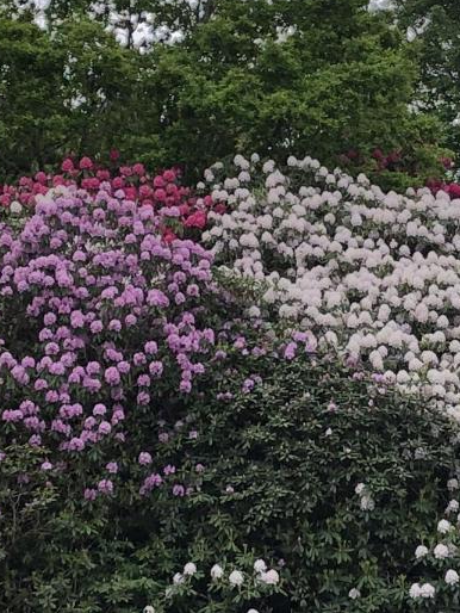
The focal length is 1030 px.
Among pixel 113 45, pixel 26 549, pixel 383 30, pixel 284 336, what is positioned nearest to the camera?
pixel 26 549

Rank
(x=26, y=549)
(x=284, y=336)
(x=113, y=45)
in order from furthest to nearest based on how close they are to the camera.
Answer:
(x=113, y=45) → (x=284, y=336) → (x=26, y=549)

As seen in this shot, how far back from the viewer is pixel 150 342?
629 cm

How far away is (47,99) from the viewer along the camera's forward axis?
431 inches

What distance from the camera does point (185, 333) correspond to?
6.64 m

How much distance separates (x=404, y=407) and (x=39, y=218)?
287 cm

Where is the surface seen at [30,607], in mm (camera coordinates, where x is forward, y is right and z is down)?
(5022, -959, 1443)

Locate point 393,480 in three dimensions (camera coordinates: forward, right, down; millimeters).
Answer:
(5839, 924, 975)

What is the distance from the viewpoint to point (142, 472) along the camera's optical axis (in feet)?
19.3

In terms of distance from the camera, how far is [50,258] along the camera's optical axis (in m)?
6.77

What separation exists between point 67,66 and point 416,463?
6795 millimetres

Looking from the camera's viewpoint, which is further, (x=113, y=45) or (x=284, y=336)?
(x=113, y=45)

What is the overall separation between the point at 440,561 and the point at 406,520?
0.36m

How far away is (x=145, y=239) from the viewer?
7.13 meters

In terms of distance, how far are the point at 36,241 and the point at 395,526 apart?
3101 mm

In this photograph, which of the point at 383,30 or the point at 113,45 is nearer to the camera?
the point at 113,45

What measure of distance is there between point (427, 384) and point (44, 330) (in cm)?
247

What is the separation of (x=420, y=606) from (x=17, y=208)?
14.4 ft

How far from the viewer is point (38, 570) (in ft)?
17.3

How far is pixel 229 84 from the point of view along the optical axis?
10.6m

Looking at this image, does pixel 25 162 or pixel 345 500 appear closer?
pixel 345 500

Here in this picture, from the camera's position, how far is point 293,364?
6.50 metres

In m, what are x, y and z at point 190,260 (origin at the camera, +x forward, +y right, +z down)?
(7.47, -0.29, -0.33)
